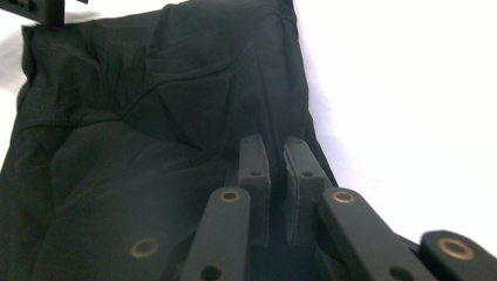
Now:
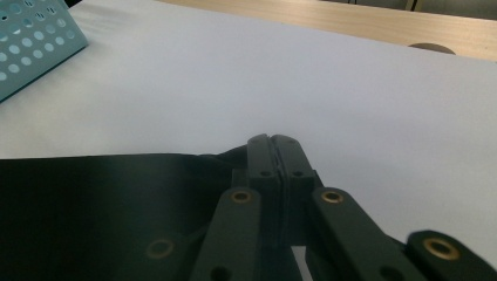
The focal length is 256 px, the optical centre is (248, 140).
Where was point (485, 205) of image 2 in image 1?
out of view
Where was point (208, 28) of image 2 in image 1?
out of view
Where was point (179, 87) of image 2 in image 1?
out of view
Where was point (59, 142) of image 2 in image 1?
out of view
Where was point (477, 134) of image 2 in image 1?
out of view
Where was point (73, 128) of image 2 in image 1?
out of view
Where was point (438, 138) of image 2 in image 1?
out of view
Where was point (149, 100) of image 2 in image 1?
out of view
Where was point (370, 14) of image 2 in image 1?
out of view
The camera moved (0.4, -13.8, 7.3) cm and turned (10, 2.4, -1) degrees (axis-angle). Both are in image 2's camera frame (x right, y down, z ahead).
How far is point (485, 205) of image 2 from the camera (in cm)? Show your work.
Match in image 1: out of view, so can't triangulate
Depth ≈ 14.4 cm
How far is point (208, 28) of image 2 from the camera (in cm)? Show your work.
Match in image 1: out of view, so can't triangulate
Depth ≈ 31.4 cm
